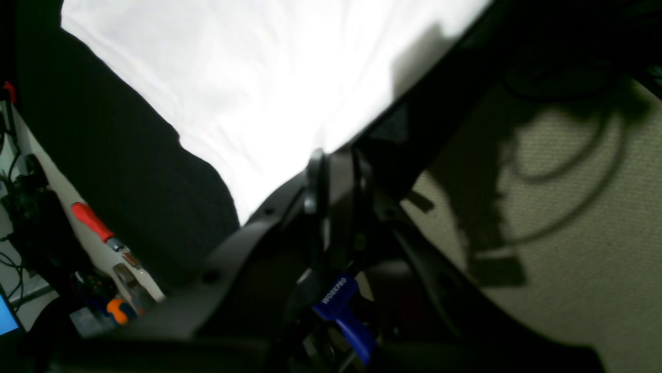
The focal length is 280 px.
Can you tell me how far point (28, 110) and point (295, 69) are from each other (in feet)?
1.76

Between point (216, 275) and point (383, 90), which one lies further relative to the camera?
point (383, 90)

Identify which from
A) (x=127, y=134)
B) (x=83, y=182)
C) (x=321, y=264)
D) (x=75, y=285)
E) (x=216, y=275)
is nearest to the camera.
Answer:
(x=216, y=275)

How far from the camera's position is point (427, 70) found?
0.11 meters

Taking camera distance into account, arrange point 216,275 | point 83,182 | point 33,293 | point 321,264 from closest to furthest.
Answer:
point 216,275 < point 321,264 < point 83,182 < point 33,293

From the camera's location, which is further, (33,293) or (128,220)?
(33,293)

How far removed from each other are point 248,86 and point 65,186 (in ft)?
1.62

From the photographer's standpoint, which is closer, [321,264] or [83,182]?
[321,264]

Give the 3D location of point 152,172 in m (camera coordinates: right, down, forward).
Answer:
(-0.165, -0.015, 0.251)

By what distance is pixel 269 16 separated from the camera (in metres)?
0.14

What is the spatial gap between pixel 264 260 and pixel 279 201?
0.074ft

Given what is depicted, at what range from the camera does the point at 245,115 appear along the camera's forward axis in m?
0.18

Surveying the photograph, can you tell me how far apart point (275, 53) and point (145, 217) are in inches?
9.99

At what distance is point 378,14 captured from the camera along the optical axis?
11.3 centimetres

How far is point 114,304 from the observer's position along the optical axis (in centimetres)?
48.5

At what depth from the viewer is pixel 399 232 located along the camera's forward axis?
79mm

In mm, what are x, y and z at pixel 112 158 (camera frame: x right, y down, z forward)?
(-235, -32, 292)

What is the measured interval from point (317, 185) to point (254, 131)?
0.340 ft

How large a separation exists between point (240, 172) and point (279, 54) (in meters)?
0.08

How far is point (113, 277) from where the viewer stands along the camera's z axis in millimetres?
491

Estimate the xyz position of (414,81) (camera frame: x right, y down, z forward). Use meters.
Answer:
(0.032, -0.045, 0.118)

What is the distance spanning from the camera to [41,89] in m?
0.35

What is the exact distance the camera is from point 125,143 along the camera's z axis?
25.9cm
